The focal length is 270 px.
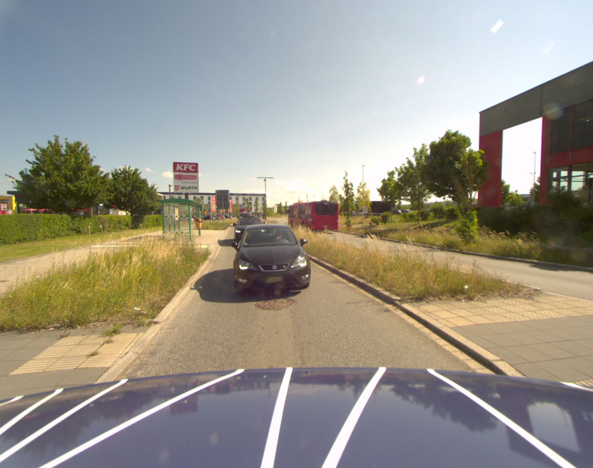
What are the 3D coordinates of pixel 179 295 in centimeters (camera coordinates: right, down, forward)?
(-256, 133, 595)

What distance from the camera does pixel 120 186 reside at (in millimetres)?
25871

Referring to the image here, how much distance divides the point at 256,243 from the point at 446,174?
2038 centimetres

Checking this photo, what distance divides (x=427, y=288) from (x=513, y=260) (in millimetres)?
8092

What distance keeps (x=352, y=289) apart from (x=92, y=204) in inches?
771

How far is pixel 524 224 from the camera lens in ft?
56.6

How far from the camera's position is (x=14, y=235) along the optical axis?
12896 millimetres

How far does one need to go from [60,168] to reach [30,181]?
5.94 feet

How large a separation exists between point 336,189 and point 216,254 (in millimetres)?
43296

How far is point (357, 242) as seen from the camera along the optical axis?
18009 mm

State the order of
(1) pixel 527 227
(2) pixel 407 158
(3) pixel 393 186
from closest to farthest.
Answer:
(1) pixel 527 227 → (2) pixel 407 158 → (3) pixel 393 186

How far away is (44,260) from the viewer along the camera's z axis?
9692mm

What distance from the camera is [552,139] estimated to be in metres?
22.8

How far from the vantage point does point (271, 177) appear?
40.7 metres

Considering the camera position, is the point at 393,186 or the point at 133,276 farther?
the point at 393,186

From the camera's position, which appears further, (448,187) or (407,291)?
(448,187)

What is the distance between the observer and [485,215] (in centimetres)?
1952

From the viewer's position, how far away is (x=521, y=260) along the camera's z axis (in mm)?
10377

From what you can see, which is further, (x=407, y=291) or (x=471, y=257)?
(x=471, y=257)

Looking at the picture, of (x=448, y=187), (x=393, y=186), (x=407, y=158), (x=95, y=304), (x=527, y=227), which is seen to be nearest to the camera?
(x=95, y=304)

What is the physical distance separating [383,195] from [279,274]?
30.7 metres

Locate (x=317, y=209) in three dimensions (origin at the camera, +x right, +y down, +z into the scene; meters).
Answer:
(1.79, -2.08, 23.42)

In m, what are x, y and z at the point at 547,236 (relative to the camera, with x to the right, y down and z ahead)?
(14.26, 0.14, 16.03)
